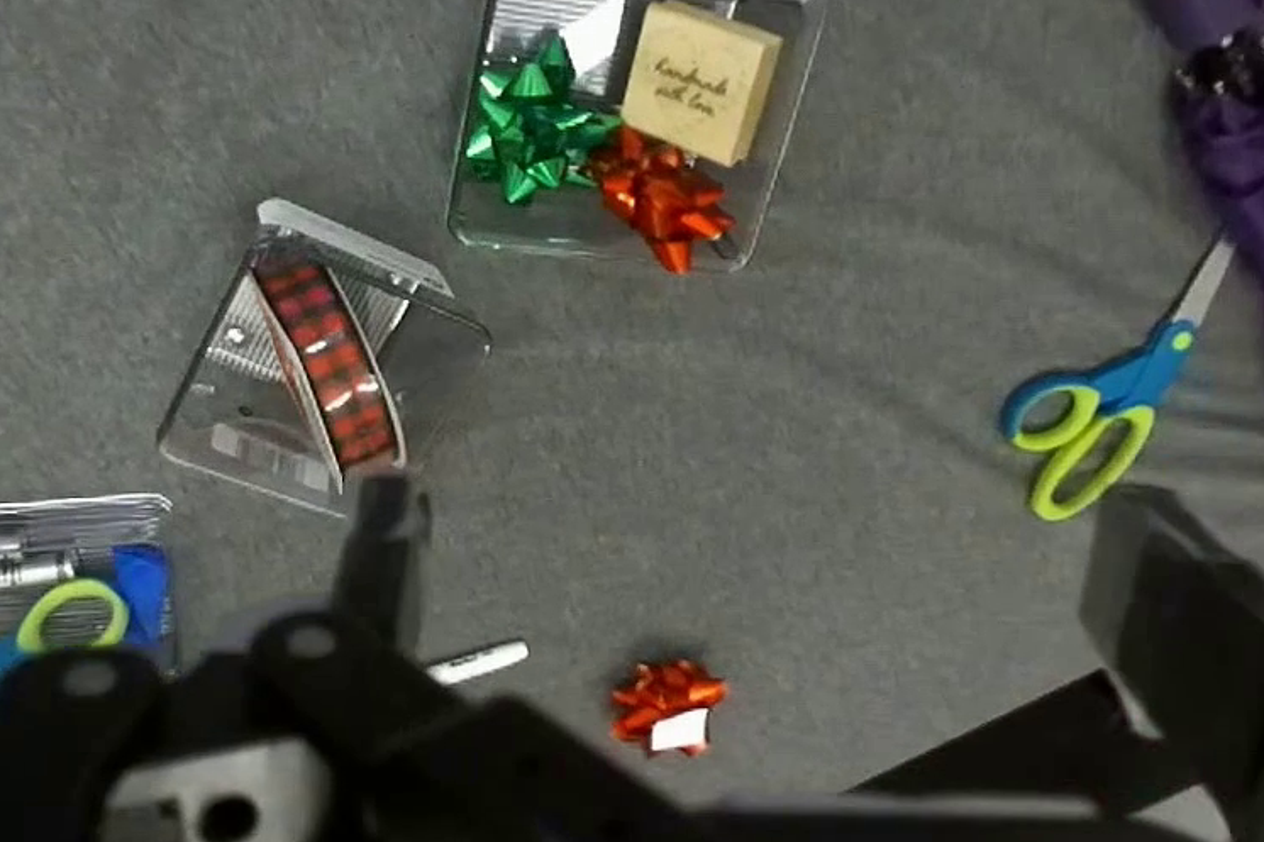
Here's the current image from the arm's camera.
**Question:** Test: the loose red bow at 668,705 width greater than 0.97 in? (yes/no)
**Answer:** Yes.

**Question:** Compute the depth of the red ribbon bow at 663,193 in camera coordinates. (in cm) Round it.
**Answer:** Roughly 49 cm.

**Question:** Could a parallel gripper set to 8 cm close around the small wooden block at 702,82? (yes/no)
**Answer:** Yes.

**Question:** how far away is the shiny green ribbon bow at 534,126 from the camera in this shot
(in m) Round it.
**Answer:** That's 0.51 m.

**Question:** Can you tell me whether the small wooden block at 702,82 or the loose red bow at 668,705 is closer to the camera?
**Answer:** The small wooden block is closer.

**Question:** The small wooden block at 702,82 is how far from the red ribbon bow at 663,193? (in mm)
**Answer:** The distance is about 46 mm.

